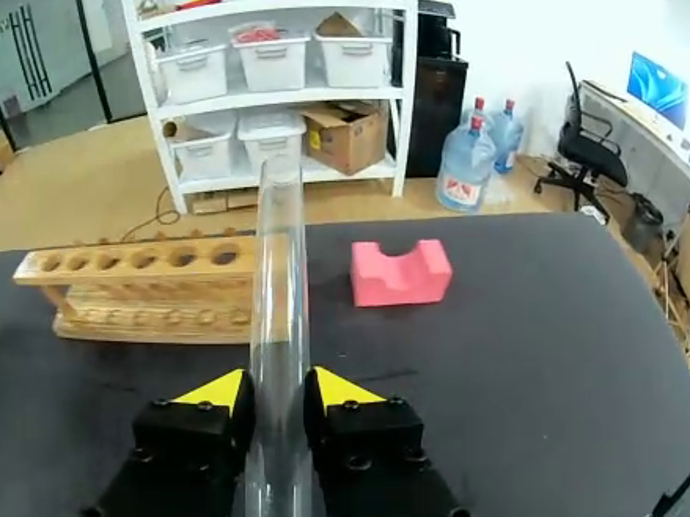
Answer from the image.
The point at (11, 194) sits 1.71 m from the camera.
The camera sees the point at (434, 32) at a depth of 1.42 m.
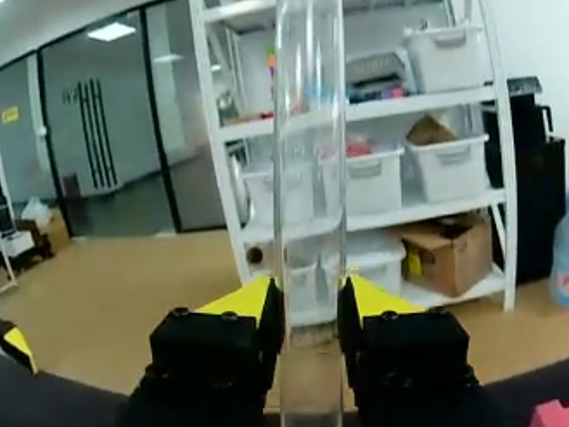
The point at (448, 137) sits 1.43 m from the camera.
The camera sees the point at (486, 272) at a depth of 1.46 m.
